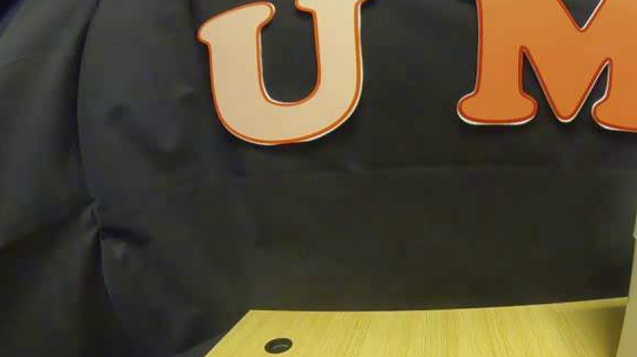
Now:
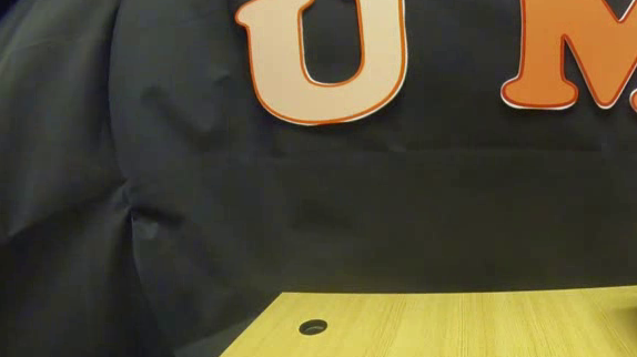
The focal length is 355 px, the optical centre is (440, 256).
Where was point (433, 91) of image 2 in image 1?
[390, 108]
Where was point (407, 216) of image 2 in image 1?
[366, 235]
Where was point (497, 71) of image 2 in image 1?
[454, 86]
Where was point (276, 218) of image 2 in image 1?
[239, 238]
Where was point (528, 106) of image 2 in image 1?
[485, 122]
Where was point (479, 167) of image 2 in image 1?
[437, 185]
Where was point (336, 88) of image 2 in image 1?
[294, 106]
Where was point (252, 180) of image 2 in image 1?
[215, 199]
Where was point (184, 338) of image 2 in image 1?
[155, 356]
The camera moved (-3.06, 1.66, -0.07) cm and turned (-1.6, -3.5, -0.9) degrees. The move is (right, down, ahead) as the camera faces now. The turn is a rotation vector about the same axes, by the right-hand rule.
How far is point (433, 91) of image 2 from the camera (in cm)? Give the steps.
Match in image 1: (390, 108)
Lens distortion: too large to triangulate
Depth by eye ~ 45.4 cm
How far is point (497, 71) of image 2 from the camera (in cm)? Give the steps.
Match in image 1: (454, 86)
Lens distortion: too large to triangulate
Depth by eye ~ 43.2 cm
